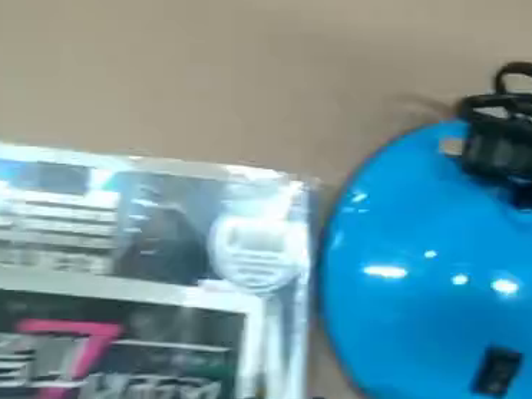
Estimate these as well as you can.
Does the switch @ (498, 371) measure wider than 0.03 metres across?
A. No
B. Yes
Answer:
A
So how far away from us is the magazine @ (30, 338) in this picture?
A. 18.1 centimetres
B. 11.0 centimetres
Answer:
A
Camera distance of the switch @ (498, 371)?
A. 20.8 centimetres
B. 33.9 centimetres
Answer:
A
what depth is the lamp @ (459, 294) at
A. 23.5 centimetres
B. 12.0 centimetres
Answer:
A
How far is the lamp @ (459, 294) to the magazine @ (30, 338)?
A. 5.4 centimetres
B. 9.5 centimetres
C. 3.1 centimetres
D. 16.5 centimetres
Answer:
D
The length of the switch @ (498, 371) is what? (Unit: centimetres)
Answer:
2.1 centimetres
